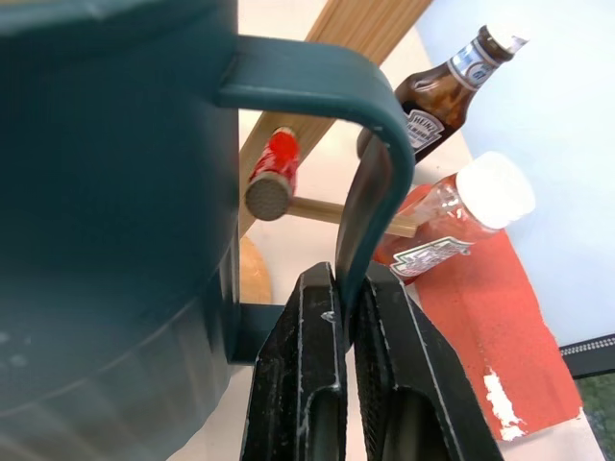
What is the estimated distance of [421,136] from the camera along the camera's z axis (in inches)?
13.24

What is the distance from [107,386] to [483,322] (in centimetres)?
30.1

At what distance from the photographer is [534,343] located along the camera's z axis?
30.6 centimetres

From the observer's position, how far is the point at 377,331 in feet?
0.225

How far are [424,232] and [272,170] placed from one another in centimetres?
17.3

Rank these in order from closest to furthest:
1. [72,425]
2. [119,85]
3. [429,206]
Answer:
[119,85]
[72,425]
[429,206]

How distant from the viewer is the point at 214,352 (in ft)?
0.309

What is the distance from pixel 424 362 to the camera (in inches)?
2.43

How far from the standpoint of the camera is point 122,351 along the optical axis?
0.069 meters

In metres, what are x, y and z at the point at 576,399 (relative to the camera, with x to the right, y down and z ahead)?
(0.215, 0.133, 0.294)

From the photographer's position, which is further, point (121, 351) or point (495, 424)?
point (495, 424)

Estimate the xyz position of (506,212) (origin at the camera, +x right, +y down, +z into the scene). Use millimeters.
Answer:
(126, -11, 232)

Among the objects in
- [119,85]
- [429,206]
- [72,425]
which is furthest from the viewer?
[429,206]

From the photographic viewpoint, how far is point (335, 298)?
0.075 metres

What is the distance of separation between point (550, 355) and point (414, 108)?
0.766 feet

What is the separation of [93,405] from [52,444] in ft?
0.053

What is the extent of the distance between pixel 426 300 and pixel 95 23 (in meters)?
0.332

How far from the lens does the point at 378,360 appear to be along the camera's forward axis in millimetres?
64

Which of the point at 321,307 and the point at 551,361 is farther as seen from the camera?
the point at 551,361

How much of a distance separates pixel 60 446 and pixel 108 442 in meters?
0.013

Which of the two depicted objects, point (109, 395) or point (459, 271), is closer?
point (109, 395)

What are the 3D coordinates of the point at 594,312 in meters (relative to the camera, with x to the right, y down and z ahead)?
(0.359, 0.101, 0.459)

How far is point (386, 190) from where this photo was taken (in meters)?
0.061
